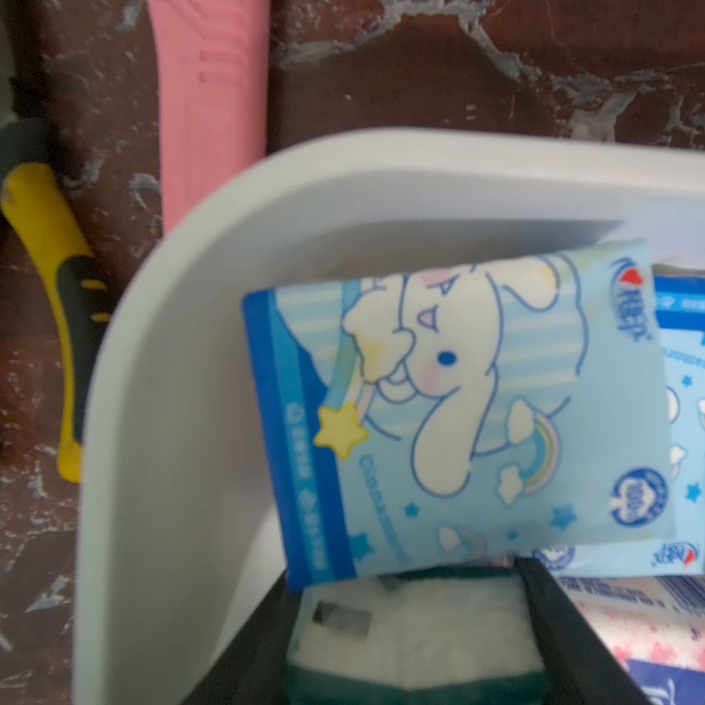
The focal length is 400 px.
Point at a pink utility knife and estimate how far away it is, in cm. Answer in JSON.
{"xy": [211, 35], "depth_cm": 10.7}
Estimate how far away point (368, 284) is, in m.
0.07
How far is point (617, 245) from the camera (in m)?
0.07
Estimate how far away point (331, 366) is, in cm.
6.7
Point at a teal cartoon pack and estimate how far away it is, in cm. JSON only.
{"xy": [466, 427], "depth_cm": 6.7}
